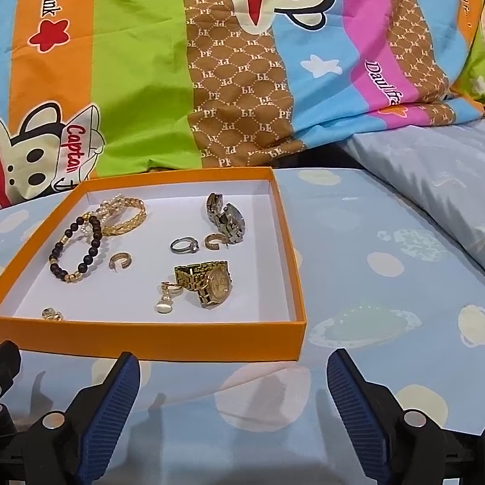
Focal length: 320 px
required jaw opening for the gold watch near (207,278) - 3.3 cm
